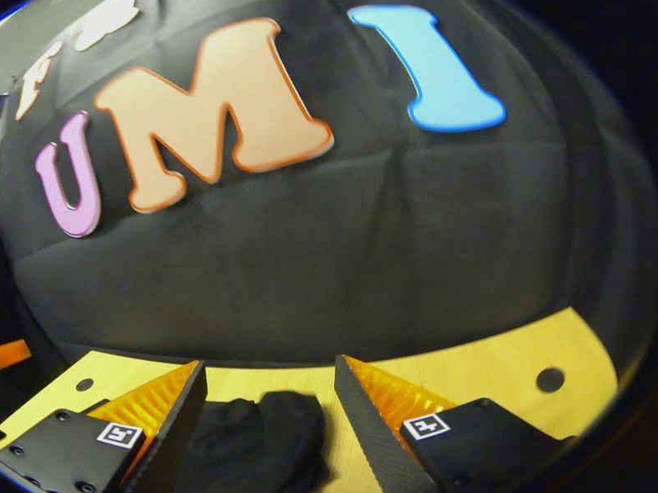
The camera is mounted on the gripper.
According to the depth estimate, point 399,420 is eight centimetres from the camera.
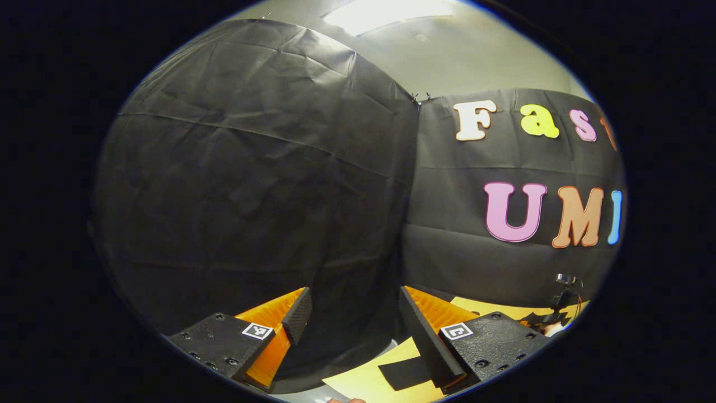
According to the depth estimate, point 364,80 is sixty-two centimetres from the camera.
